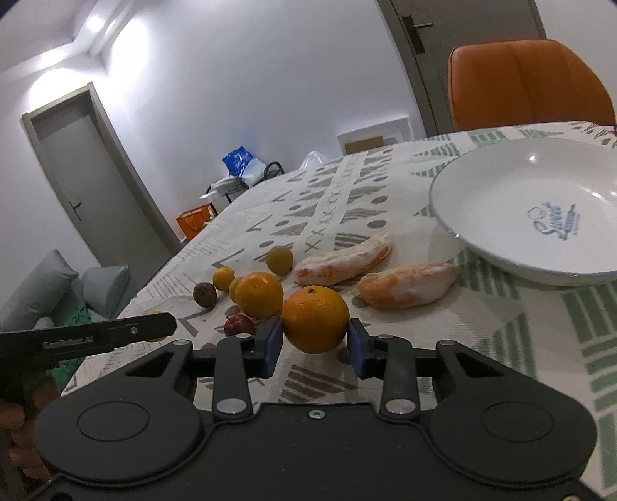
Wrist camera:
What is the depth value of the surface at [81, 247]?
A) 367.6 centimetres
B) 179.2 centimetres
B)
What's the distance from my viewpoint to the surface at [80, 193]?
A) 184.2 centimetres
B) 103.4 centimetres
A)
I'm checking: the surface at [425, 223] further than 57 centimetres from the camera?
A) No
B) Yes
A)
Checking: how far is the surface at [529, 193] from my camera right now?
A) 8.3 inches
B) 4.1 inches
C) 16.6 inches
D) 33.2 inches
A)
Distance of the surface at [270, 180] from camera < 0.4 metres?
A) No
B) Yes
A)
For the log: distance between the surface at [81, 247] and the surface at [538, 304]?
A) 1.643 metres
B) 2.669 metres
B)
